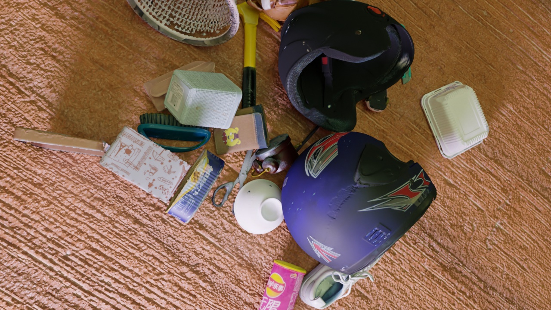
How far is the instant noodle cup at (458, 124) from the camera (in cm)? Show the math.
Edge pixels: (443, 86), (468, 149)
Actual size across the line of sight ≈ 16.9 cm
Size in pixels = √((468 - 443)² + (149 - 86)²) = 68 px
Focal length ≈ 390 px
Distance = focal length × actual size / size in pixels = 390 × 16.9 / 68 = 96.9 cm
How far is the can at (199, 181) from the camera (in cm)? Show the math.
Edge pixels: (215, 154), (177, 218)
Actual size across the line of sight ≈ 14.9 cm
Size in pixels = √((215 - 177)² + (218 - 154)²) = 74 px
Distance = focal length × actual size / size in pixels = 390 × 14.9 / 74 = 78.5 cm
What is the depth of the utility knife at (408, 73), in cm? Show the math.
Edge pixels: (404, 25), (404, 84)
Actual size across the line of sight ≈ 14.5 cm
Size in pixels = 84 - 25 = 59 px
Distance = focal length × actual size / size in pixels = 390 × 14.5 / 59 = 95.8 cm
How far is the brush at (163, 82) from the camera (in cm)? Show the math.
Edge pixels: (149, 97), (215, 64)
Actual size across the line of sight ≈ 14.9 cm
Size in pixels = √((215 - 149)² + (97 - 64)²) = 74 px
Distance = focal length × actual size / size in pixels = 390 × 14.9 / 74 = 78.5 cm
